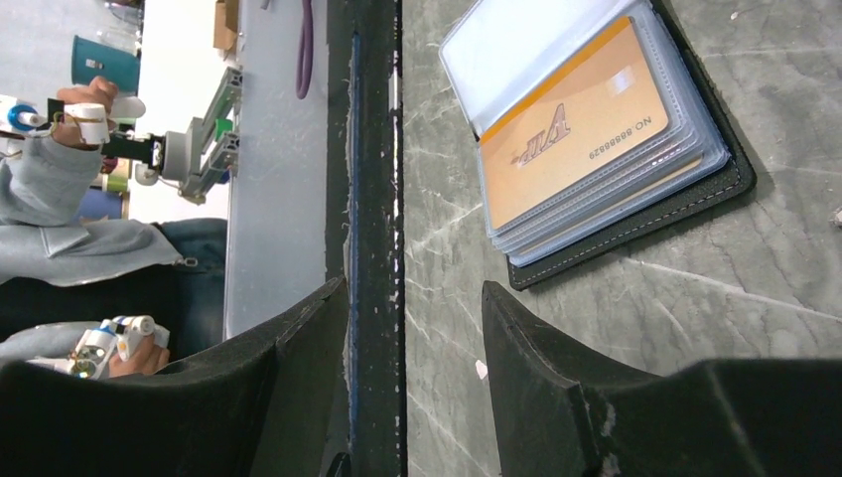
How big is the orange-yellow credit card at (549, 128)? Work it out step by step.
Real size ≈ 8.4 cm
Opposite edges: (483, 169), (649, 69)
Size in the image = √((649 − 483)² + (169 − 69)²) = 194 px
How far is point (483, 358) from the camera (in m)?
0.23
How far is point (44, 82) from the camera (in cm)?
218.3
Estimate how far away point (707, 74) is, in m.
0.15
